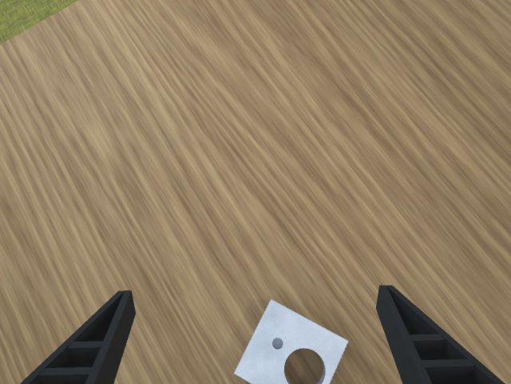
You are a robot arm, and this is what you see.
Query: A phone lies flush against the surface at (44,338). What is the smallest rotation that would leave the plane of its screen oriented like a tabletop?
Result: 0 deg
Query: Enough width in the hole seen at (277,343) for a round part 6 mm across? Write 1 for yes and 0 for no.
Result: 1
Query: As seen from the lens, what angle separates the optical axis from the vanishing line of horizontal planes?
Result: 73 deg
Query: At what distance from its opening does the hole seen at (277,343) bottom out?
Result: 9 mm
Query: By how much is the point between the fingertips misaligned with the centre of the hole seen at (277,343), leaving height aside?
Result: 25 mm
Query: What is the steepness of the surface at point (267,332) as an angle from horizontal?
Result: 0 deg
